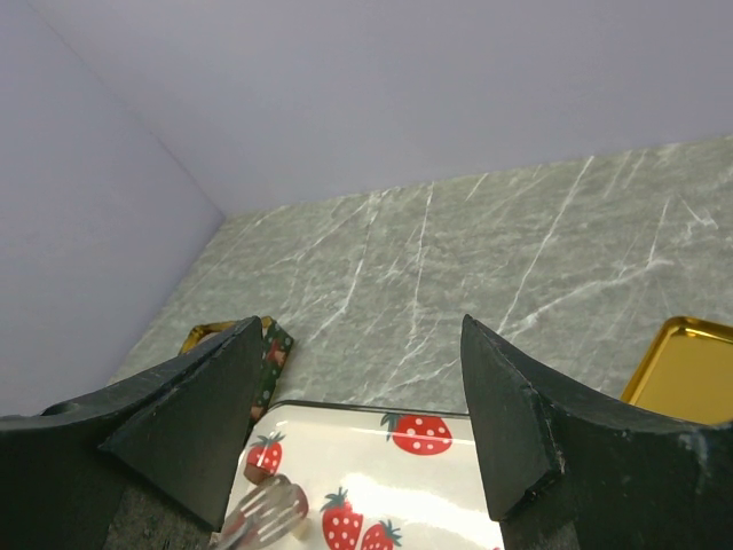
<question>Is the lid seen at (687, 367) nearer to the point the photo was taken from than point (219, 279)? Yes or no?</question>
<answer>yes</answer>
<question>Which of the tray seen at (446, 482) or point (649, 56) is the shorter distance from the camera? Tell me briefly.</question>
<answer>The tray seen at (446, 482) is in front.</answer>
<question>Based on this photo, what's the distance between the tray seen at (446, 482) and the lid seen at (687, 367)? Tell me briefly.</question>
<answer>Around 23.3 centimetres.</answer>
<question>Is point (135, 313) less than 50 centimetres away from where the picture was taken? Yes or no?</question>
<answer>no</answer>
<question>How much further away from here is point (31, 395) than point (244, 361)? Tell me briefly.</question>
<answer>Around 60.4 centimetres deeper.</answer>
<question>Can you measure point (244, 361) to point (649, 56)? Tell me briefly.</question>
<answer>I get 57.4 centimetres.</answer>
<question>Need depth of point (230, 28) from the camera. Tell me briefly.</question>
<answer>The depth is 66.7 centimetres.</answer>
